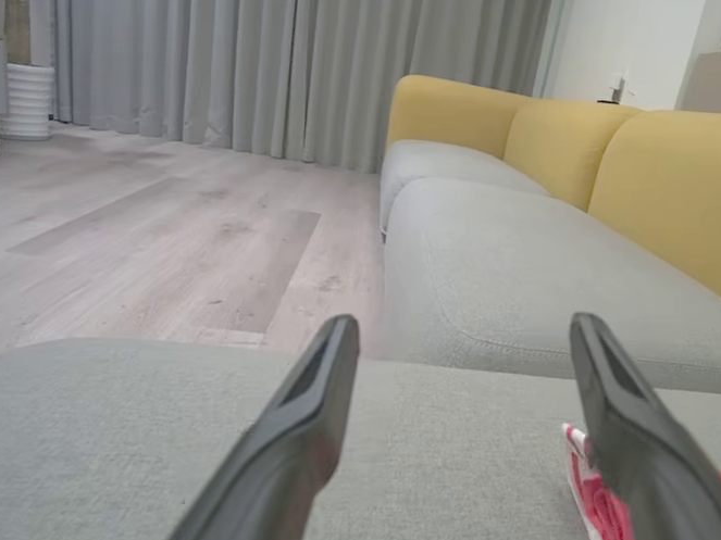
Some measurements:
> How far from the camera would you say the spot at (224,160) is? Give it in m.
Somewhere near 3.332 m.
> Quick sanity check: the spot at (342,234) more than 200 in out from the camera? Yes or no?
No
